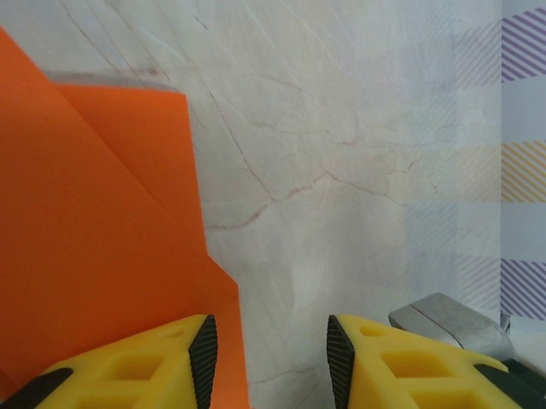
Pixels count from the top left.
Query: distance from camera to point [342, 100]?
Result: 15.3 centimetres
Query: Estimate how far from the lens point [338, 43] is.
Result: 14.9 centimetres
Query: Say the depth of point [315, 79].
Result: 13.7 centimetres
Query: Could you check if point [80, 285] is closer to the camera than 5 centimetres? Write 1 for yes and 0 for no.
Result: 0
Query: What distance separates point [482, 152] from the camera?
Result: 35.2 centimetres
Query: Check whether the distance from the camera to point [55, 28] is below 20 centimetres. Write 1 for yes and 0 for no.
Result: 1
